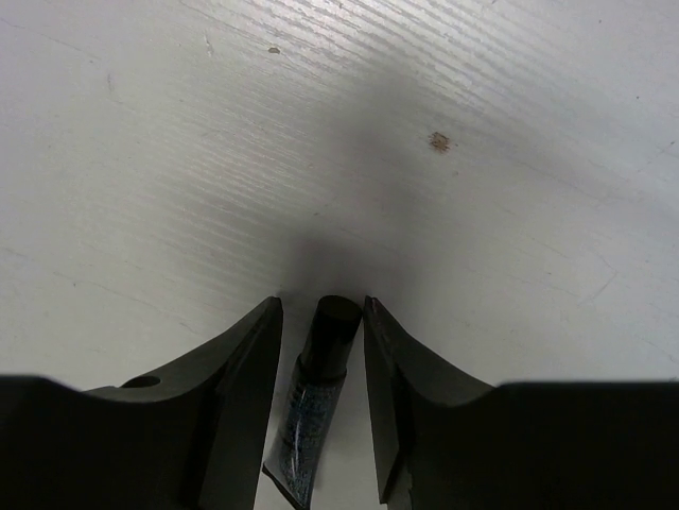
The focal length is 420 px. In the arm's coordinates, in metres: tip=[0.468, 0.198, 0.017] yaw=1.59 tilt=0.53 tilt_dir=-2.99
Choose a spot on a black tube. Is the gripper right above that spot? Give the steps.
Black tube: at (319, 374)
Going straight down, the gripper lands at: (322, 307)
Offset right in the picture ≈ 0.001 m
Offset up in the picture ≈ -0.018 m
Picture right, in the arm's axes = (cos(yaw), sin(yaw)) = (cos(1.59), sin(1.59)) = (-0.019, 1.000)
Picture up, in the arm's axes = (-sin(yaw), cos(yaw)) = (-1.000, -0.019)
Move = offset right · picture right + offset up · picture up = 0.001 · (-0.019, 1.000) + (-0.018) · (-1.000, -0.019) = (0.018, 0.001) m
Target = tip + move = (0.468, 0.198) + (0.018, 0.001) = (0.486, 0.199) m
Distance to move = √(0.018² + 0.001²) = 0.018 m
Lined up (within 0.02 m)? 0.018 < 0.02, so yes
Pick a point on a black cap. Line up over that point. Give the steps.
Black cap: at (335, 323)
Going straight down, the gripper lands at: (322, 307)
Offset right in the picture ≈ 0.006 m
Offset up in the picture ≈ 0.002 m
Picture right, in the arm's axes = (cos(yaw), sin(yaw)) = (cos(1.59), sin(1.59)) = (-0.019, 1.000)
Picture up, in the arm's axes = (-sin(yaw), cos(yaw)) = (-1.000, -0.019)
Move = offset right · picture right + offset up · picture up = 0.006 · (-0.019, 1.000) + 0.002 · (-1.000, -0.019) = (-0.002, 0.006) m
Target = tip + move = (0.468, 0.198) + (-0.002, 0.006) = (0.466, 0.204) m
Distance to move = √((-0.002)² + 0.006²) = 0.006 m
Already lined up (within 0.02 m)? 0.006 < 0.02, so yes
